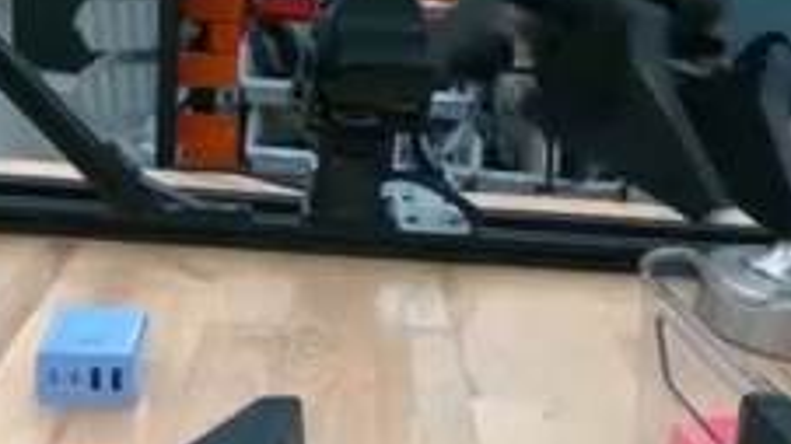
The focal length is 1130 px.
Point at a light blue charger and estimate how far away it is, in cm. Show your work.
Location: (96, 333)
Edges: (40, 353), (145, 359)
Size in pixels = sqrt((145 - 40)**2 + (359 - 353)**2) = 105 px
True size ~ 4.7 cm
Distance from the camera = focal length * true size / size in pixels = 1130 * 4.7 / 105 = 50.6 cm
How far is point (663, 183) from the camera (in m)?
0.38
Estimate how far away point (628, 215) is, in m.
0.83
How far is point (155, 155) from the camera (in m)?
2.86
